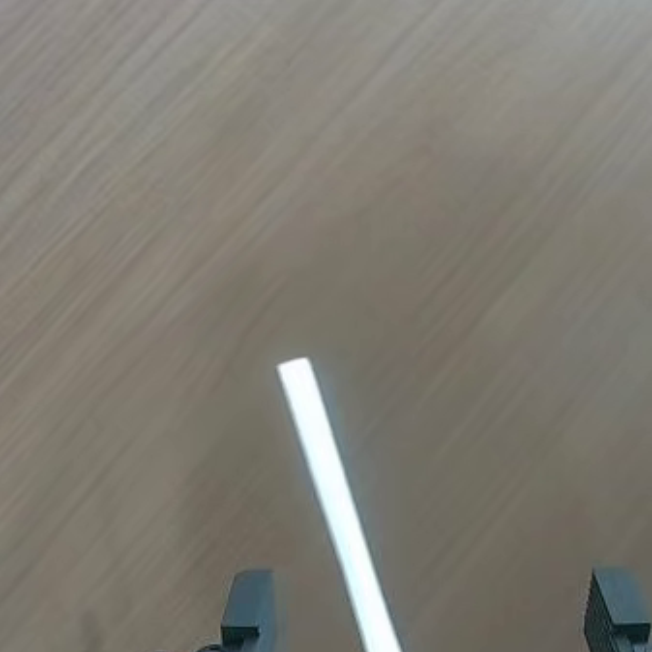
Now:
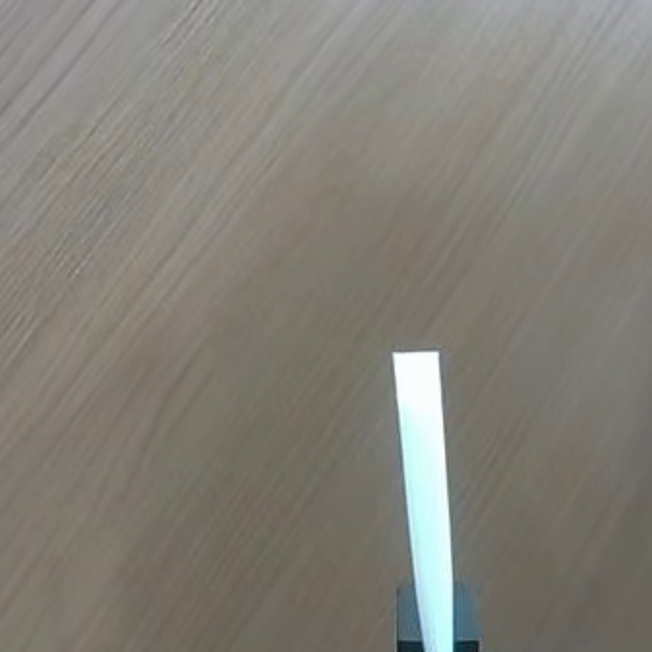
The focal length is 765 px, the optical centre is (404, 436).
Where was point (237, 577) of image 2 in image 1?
[296, 498]
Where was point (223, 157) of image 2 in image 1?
[330, 104]
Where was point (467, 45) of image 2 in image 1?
[576, 16]
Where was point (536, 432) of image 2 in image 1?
[598, 404]
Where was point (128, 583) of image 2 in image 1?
[199, 487]
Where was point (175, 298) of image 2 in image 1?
[271, 232]
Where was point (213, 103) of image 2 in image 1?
[327, 52]
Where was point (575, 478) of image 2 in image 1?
[631, 455]
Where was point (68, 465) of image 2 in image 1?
[159, 372]
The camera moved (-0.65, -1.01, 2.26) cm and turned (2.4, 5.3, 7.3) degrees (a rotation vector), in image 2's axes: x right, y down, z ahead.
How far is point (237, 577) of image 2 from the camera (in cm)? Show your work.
Match in image 1: (296, 498)
Lens distortion: small
With the camera's turn undone = (296, 498) rotated by (-2.4, -5.3, -7.3) degrees = (233, 550)
Shift in y = 550 − 577 = -27 px
Pixels from centre = 550 − 436 = 114 px
Depth = (focal length × move down − pixels from centre × move ahead) / shift = (765 × (-1.01) − 114 × 2.26) / (-27) = (-772.65 − 257.64) / (-27) = -1030.29 / (-27) = 38.2 cm
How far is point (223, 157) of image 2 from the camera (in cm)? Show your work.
Match in image 1: (330, 104)
Lens distortion: small
With the camera's turn undone = (330, 104) rotated by (-2.4, -5.3, -7.3) degrees = (220, 153)
Shift in y = 153 − 157 = -4 px, too small to triangulate
Depth ≈ 31.1 cm
